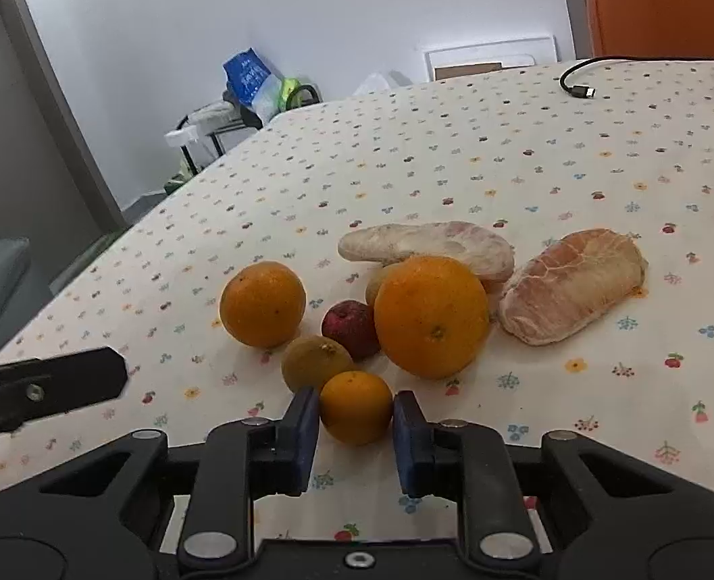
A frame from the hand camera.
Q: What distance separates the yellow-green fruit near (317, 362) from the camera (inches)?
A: 7.1 inches
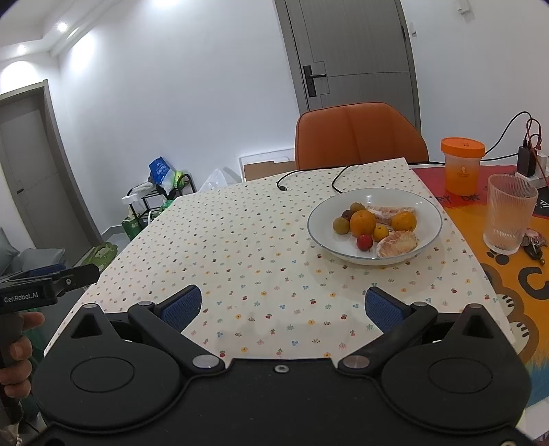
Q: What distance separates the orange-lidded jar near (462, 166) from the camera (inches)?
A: 16.2 inches
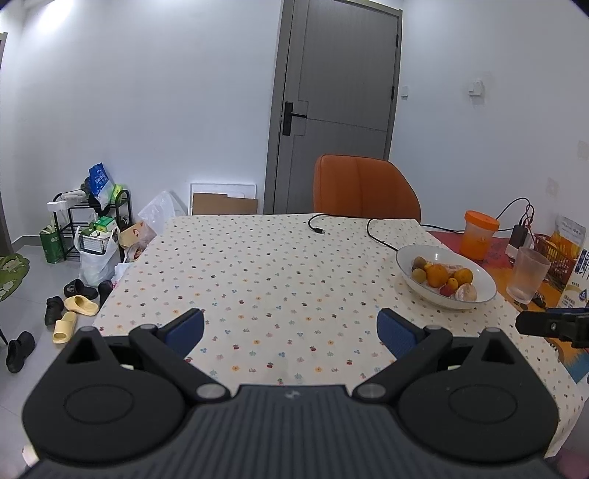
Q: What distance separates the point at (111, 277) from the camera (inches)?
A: 59.4 inches
